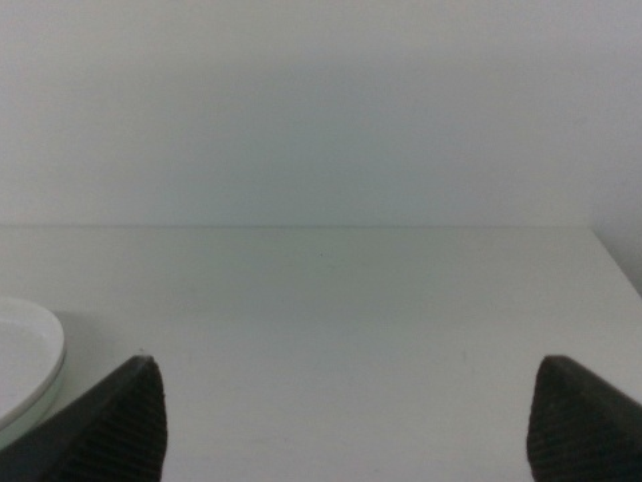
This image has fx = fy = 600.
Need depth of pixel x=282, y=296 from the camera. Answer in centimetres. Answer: 51.9 cm
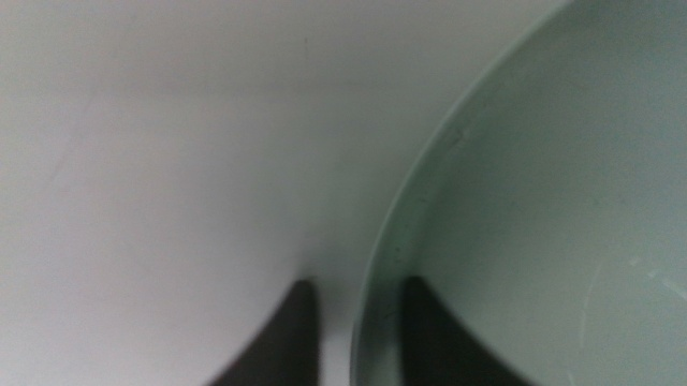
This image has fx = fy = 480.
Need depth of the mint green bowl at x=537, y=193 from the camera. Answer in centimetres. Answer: 11.4 cm
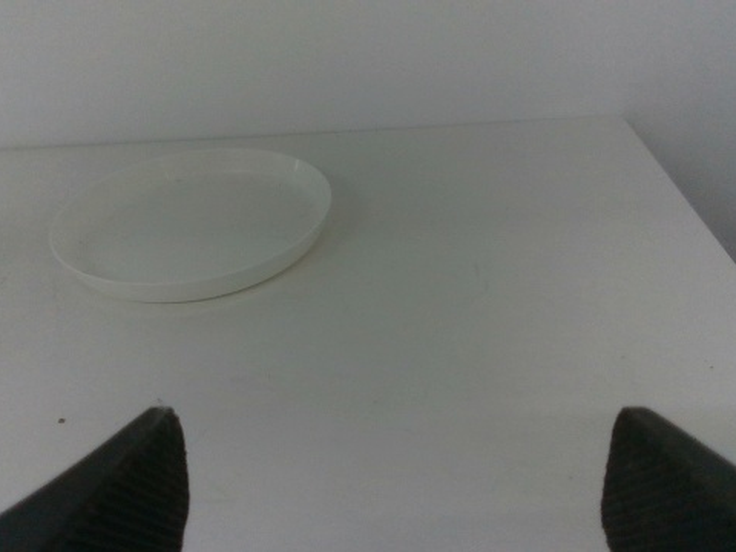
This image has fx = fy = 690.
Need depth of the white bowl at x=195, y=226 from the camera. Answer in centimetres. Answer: 48.1 cm
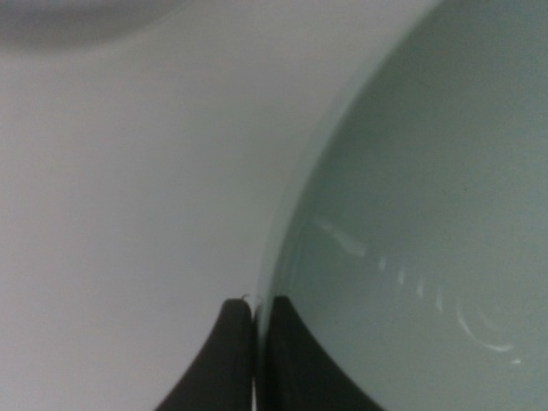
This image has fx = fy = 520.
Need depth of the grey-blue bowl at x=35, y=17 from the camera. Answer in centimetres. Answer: 19.2 cm
